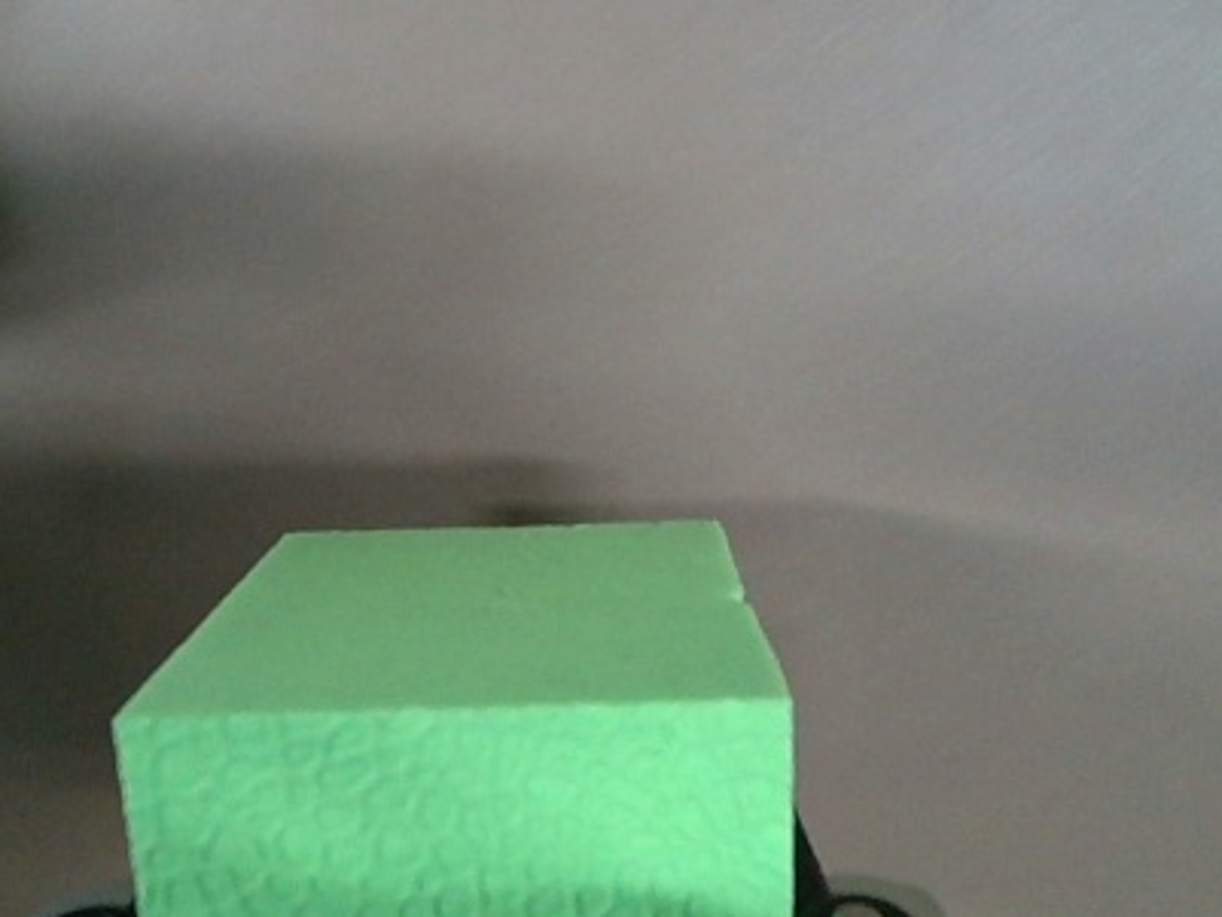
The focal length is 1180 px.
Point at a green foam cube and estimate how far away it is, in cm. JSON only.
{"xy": [492, 744], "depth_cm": 10.7}
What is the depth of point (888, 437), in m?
0.198
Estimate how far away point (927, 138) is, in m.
0.190
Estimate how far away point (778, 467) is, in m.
0.200
